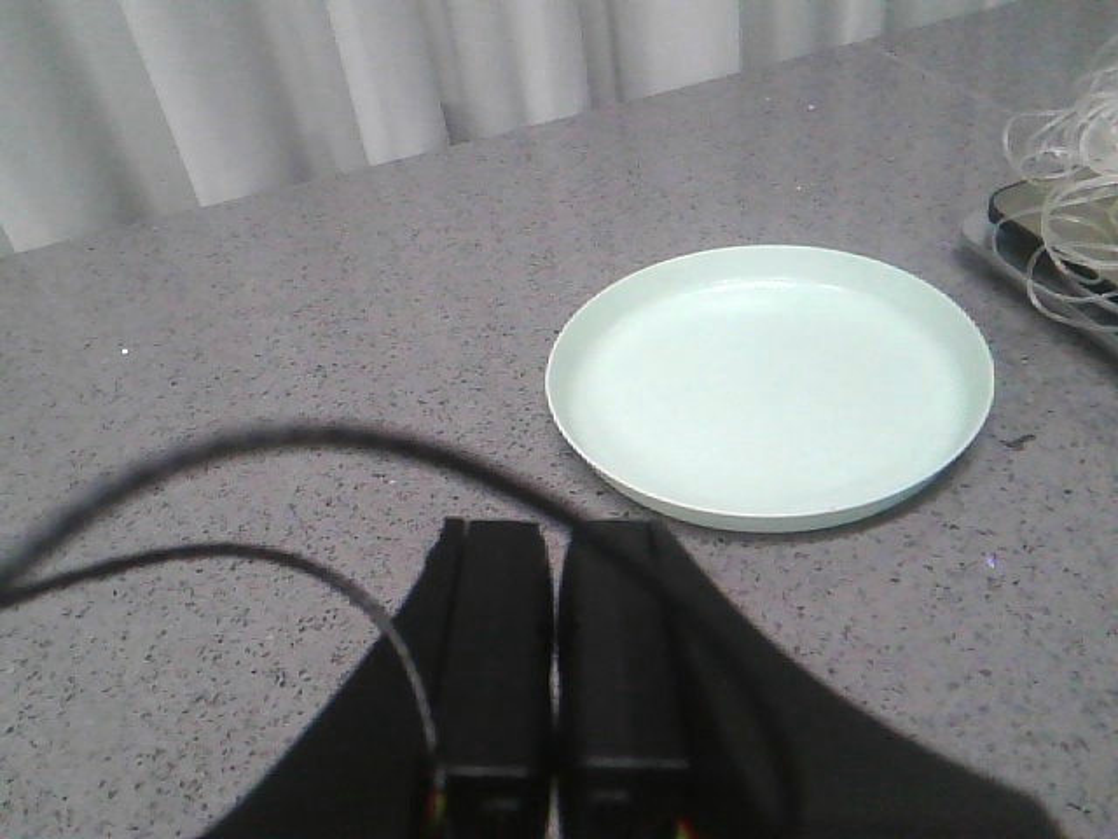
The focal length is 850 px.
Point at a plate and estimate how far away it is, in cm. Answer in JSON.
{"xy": [762, 388], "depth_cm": 37.5}
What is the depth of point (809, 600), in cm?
29.3
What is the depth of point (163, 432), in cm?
42.1
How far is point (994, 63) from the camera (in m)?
0.622
